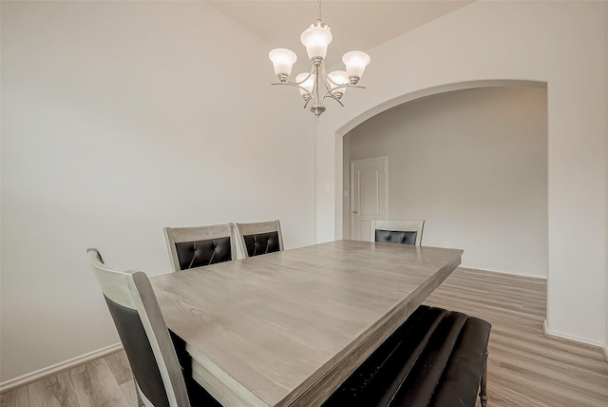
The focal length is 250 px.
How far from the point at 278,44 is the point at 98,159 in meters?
2.43

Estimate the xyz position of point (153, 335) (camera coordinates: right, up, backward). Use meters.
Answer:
(-0.34, -0.30, -0.56)

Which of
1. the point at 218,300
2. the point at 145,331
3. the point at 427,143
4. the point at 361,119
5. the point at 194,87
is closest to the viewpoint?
the point at 145,331

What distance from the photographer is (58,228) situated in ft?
5.52

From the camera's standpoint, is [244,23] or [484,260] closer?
[244,23]

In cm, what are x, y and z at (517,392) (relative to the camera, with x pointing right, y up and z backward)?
(125, -111, -145)

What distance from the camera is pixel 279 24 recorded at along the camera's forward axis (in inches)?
108

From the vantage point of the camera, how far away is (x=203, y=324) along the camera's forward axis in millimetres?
738

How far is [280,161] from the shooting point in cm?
325

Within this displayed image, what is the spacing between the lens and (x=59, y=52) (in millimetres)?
1709

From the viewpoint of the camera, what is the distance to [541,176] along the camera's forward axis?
3.58m

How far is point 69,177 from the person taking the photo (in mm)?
1728

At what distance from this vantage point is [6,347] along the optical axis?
1513 millimetres

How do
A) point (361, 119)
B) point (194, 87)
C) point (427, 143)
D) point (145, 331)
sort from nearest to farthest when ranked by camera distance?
point (145, 331) < point (194, 87) < point (361, 119) < point (427, 143)

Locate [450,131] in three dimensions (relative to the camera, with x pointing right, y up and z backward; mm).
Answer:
(2588, 1264, -4371)

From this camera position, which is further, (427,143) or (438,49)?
(427,143)

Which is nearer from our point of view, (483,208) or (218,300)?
(218,300)

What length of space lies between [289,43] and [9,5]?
2.36 m

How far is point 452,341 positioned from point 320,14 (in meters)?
2.91

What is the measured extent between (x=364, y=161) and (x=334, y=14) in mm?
3295

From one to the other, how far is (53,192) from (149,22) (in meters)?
1.59

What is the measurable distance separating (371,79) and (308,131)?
108 centimetres

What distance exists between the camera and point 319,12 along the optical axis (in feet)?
8.09
